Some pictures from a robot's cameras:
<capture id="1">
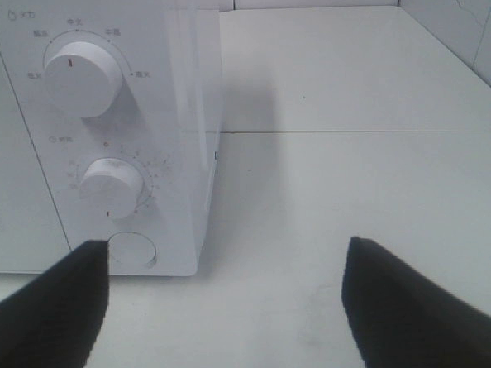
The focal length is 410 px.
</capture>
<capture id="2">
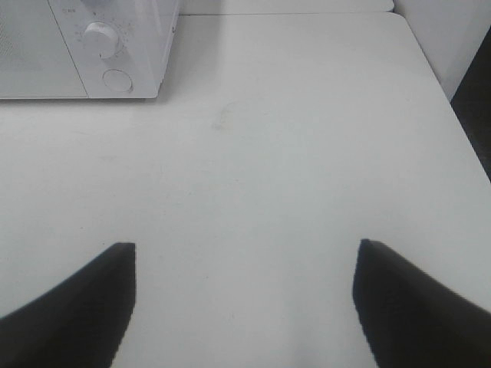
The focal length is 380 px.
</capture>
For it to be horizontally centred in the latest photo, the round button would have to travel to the right.
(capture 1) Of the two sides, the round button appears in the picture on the left.
